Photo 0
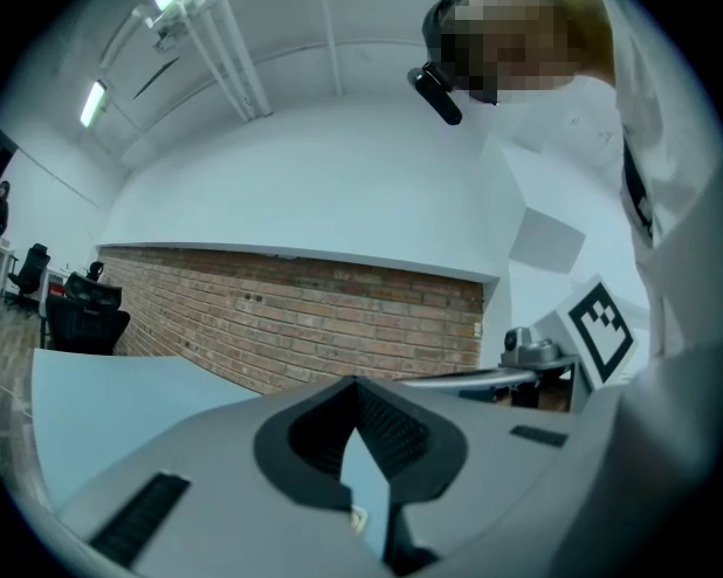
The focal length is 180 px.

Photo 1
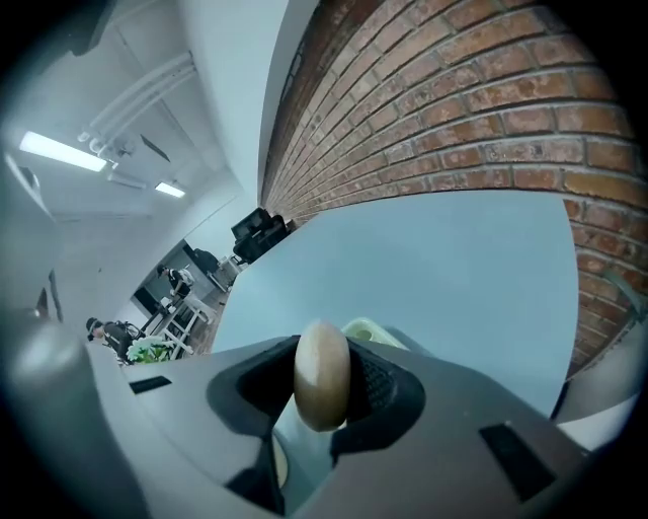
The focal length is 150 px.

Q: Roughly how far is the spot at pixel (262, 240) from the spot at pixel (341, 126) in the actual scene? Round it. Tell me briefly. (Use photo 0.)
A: The distance is about 37in.
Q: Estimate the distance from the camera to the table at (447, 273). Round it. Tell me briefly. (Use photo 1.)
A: Maybe 7in.
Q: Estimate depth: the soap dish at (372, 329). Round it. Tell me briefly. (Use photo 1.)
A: The soap dish at (372, 329) sits about 6in away.
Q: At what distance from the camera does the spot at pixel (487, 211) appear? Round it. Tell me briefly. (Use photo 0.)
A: Depth: 28in.
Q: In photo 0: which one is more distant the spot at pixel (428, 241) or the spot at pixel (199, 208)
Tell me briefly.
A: The spot at pixel (199, 208) lies farther out.
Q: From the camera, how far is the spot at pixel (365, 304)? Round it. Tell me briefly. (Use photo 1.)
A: About 9in.
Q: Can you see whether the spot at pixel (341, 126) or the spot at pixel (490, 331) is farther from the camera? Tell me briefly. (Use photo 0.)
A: I'd go with the spot at pixel (341, 126).
